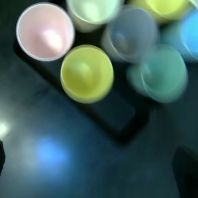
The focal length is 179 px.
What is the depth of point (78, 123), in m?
0.352
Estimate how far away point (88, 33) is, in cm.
32.8
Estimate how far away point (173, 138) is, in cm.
39.3
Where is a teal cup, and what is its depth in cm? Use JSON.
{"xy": [163, 71], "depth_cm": 30.6}
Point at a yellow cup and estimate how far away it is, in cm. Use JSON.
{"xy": [87, 74], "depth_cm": 29.4}
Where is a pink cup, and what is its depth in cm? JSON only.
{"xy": [44, 31], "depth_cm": 28.3}
